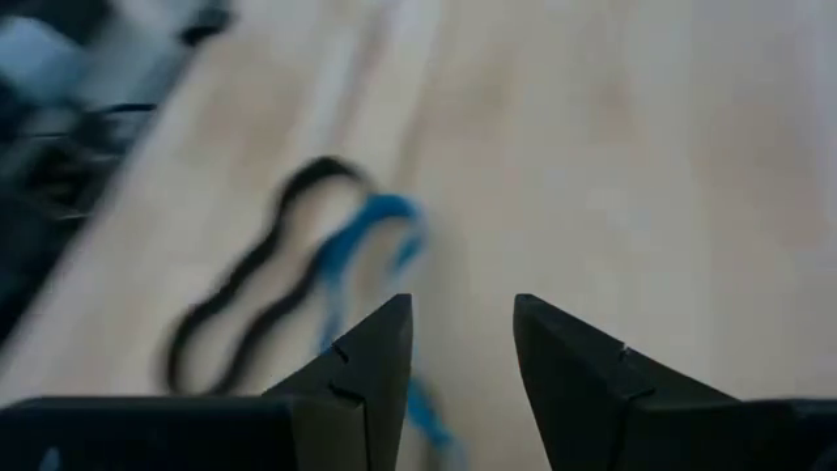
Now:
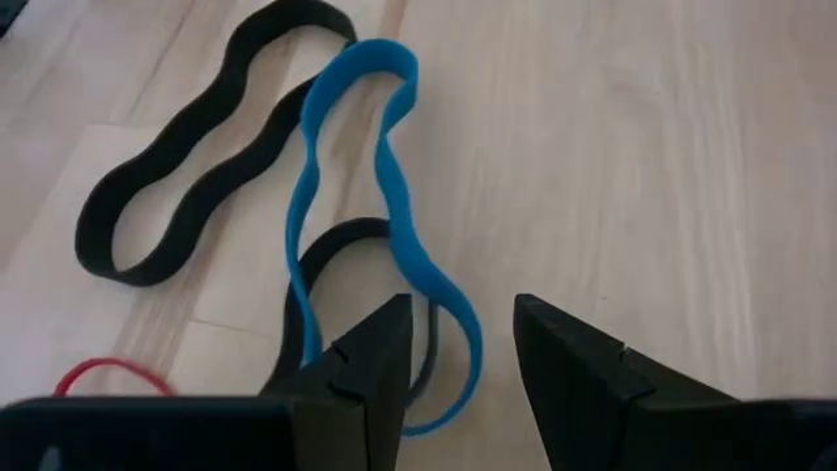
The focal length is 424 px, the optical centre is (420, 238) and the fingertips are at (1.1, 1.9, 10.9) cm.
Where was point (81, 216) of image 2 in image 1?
[156, 346]
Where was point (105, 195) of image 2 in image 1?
[175, 330]
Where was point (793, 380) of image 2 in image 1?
out of view
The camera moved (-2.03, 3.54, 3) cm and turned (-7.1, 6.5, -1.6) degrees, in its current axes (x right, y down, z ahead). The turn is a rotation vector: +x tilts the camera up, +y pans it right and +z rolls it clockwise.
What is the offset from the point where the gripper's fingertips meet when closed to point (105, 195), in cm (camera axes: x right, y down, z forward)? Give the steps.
In image 1: (175, 330)
Lens distortion: small
Without the rotation = (175, 330) rotated by (7.1, -6.5, 1.6) degrees = (110, 273)
Disparity in y = 273 − 195 = 78 px
Pixels from centre = 273 − 238 = 35 px
Depth = (focal length × move down − pixels from centre × move ahead) ÷ disparity = (424 × 3.54 − 35 × 3) ÷ 78 = (1500.96 − 105) ÷ 78 = 1395.96 ÷ 78 = 17.9 cm
Right of the camera ≈ -13.5 cm
Down from the camera ≈ -1.8 cm
From the fingertips = (right, down, depth) − fingertips = (-13.5, -1.8, 17.9) − (1.1, 1.9, 10.9) = (-14.6, -3.7, 7.0) cm
If I closed now, would that point be between the fingertips? no
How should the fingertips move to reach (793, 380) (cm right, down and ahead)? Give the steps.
In image 1: out of view, so can't triangulate
Estimated depth ≈ 12.0 cm
Right of the camera ≈ 10.7 cm
Down from the camera ≈ 4.1 cm
From the fingertips = (right, down, depth) − fingertips = (10.7, 4.1, 12.0) − (1.1, 1.9, 10.9) = (9.6, 2.2, 1.1) cm
If I closed now, would that point be between the fingertips? no
